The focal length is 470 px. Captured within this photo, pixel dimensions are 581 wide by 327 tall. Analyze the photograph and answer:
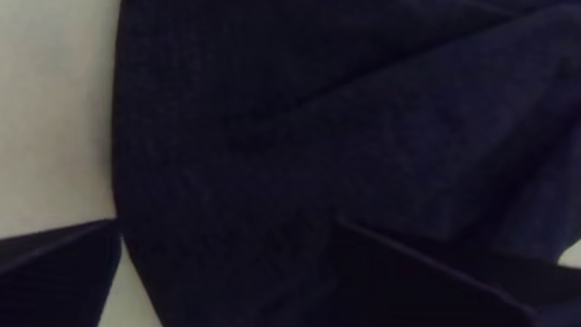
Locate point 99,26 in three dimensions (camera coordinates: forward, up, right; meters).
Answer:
(0.131, 0.041, -0.058)

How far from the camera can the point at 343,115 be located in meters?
0.15

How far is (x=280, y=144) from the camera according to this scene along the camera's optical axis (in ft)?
0.49

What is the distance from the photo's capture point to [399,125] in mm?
155

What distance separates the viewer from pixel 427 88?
0.504 feet

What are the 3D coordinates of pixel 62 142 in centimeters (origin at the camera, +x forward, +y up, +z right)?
(13.4, 0.5, -7.0)

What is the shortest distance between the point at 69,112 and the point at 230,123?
51mm

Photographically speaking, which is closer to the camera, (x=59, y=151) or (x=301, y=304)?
(x=59, y=151)

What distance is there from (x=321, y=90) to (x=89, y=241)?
0.09 metres

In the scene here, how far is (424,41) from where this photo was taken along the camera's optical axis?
15.6cm

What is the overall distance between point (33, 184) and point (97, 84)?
0.04 m

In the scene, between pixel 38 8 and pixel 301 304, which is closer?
pixel 38 8

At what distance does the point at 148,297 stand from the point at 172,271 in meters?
0.02

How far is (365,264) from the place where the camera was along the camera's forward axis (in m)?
0.09

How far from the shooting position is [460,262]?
0.221 ft

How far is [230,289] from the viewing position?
155 millimetres

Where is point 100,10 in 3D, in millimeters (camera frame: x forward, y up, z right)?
(130, 46, -58)

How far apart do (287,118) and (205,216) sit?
1.60 inches

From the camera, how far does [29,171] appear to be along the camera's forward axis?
5.17 inches

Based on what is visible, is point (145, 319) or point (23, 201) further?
point (145, 319)

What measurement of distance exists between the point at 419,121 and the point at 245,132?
0.191 ft
